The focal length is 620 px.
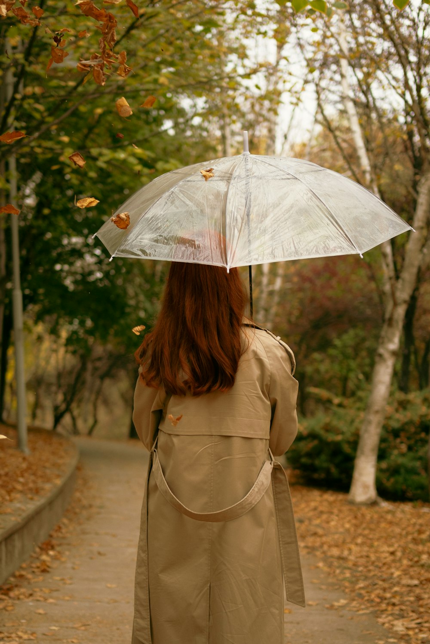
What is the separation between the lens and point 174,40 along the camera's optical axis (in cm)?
774

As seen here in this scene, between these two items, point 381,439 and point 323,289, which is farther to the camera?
point 323,289

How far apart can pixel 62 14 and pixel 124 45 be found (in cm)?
149

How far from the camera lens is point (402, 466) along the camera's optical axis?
9297 millimetres

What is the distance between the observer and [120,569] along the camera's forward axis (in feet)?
18.8

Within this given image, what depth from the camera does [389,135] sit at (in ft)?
30.0

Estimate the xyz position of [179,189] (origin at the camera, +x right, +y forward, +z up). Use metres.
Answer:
(-0.16, 2.86, 0.61)

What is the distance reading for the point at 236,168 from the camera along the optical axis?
2.88 metres

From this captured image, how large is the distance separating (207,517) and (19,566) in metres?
3.64

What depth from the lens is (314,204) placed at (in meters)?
2.85

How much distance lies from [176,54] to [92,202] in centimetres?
622

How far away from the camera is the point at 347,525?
7.40 m

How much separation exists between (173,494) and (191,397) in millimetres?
384

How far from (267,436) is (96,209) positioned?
1035 centimetres

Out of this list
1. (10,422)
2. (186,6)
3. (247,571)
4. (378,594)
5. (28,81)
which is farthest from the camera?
(10,422)

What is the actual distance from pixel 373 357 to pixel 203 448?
1508 centimetres

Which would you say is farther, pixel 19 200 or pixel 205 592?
pixel 19 200

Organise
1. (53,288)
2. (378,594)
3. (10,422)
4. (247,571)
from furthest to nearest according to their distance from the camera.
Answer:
(10,422)
(53,288)
(378,594)
(247,571)

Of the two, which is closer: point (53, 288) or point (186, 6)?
point (186, 6)

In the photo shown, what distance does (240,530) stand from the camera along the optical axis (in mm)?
2414

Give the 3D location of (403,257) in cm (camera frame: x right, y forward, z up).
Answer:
(294, 972, 100)

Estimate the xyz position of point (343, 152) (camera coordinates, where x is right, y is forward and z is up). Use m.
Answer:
(1.73, 8.37, 2.29)

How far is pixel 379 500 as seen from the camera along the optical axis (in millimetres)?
8602
